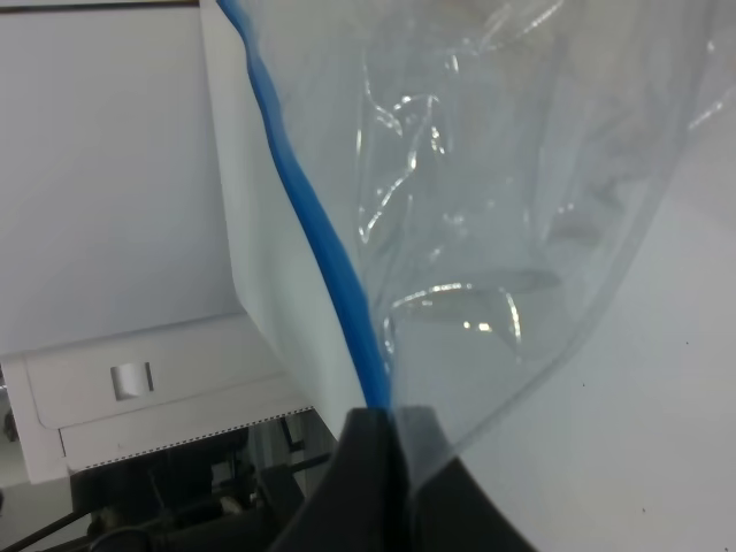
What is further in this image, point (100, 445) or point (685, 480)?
point (100, 445)

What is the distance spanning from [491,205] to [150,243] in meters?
0.64

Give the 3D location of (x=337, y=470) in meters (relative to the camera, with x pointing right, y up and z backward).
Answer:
(-0.004, -0.026, -0.094)

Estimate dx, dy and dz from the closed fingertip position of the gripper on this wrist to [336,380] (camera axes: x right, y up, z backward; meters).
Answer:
(-0.027, -0.046, -0.415)

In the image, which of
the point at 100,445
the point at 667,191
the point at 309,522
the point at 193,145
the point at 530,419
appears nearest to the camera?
the point at 309,522

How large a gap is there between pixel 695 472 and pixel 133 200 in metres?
0.72

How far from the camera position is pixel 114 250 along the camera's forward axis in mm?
845

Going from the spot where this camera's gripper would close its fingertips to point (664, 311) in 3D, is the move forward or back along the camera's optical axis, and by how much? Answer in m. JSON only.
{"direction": "forward", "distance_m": 0.107}

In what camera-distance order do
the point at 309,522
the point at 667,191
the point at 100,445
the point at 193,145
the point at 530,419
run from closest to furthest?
1. the point at 309,522
2. the point at 667,191
3. the point at 530,419
4. the point at 193,145
5. the point at 100,445

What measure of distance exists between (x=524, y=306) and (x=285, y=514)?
1.105ft

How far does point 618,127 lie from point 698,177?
0.04 meters

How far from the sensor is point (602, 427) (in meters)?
0.26

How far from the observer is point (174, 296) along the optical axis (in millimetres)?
913

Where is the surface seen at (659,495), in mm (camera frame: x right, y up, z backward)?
(102, -75, -243)

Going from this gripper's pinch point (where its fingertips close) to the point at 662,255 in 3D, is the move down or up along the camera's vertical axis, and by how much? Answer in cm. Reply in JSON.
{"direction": "up", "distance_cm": 3.9}

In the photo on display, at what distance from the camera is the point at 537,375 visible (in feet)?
0.96

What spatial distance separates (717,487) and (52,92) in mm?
723

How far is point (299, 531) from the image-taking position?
0.267 ft

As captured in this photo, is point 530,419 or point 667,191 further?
point 530,419

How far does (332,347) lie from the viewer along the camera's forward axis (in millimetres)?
530

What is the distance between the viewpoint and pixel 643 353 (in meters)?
0.24

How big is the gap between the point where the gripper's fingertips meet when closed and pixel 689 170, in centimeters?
14.2

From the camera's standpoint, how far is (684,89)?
8.36 inches

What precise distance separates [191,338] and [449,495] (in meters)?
1.08

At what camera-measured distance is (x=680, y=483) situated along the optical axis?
0.23 m

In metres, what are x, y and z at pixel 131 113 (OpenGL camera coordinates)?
(-0.257, 0.184, -0.768)

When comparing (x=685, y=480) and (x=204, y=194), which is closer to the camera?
(x=685, y=480)
